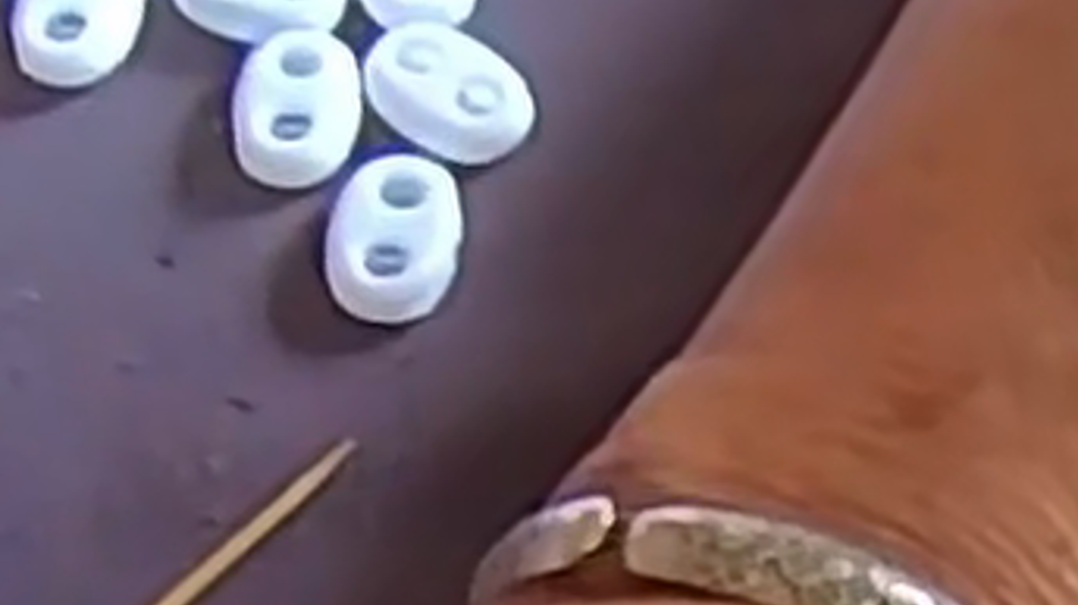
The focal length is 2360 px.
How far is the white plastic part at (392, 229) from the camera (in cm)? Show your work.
Edges: (392, 154), (392, 329)
True size ≈ 2.1 cm
Size in the image = 329 - 154 = 175 px
Distance = focal length · true size / size in the image = 2360 · 2.1 / 175 = 28.3 cm
